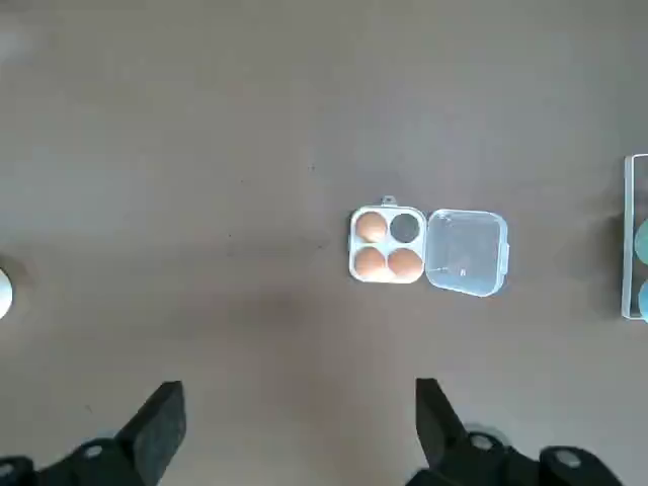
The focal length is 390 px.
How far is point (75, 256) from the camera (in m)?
0.59
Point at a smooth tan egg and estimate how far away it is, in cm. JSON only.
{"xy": [370, 265], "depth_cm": 52.5}
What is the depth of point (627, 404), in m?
0.57
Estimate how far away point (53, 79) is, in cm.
56.1
